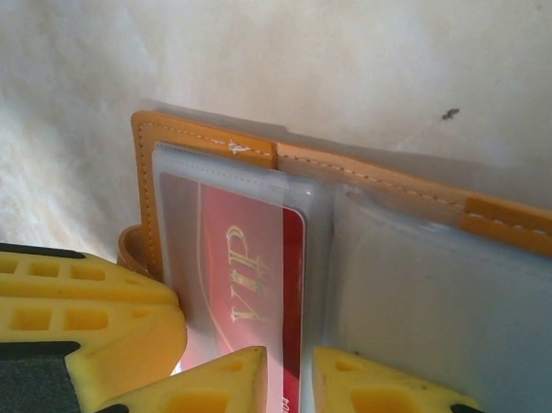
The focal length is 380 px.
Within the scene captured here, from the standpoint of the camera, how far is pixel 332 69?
7.8cm

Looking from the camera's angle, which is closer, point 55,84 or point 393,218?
point 393,218

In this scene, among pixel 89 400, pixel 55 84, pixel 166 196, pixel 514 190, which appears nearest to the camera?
pixel 514 190

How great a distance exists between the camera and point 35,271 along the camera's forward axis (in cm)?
11.5

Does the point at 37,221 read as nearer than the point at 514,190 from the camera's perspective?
No

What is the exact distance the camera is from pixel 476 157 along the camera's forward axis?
0.065 meters

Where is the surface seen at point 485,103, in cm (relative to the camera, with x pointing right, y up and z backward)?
(3.4, 1.7, -6.2)

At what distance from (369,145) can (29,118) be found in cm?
17.6

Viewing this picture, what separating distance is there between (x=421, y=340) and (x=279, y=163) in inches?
1.90

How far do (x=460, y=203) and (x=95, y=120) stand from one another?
0.432ft

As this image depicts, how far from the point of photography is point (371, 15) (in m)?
0.070

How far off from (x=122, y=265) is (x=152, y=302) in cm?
2.8

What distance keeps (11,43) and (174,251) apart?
13.3 centimetres

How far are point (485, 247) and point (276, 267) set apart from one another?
0.147ft

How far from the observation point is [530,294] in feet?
0.184

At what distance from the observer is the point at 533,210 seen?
2.34 inches

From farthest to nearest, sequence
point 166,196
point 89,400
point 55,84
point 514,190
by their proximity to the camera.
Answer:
1. point 55,84
2. point 166,196
3. point 89,400
4. point 514,190

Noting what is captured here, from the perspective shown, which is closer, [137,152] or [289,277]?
[289,277]

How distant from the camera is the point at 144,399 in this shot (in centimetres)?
6.6

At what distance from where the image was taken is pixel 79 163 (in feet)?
0.545

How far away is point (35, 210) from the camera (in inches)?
8.69

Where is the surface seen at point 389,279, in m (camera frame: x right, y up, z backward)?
(0.022, -0.014, -0.072)

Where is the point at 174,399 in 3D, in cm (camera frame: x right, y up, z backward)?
(-1.8, -3.5, -6.9)
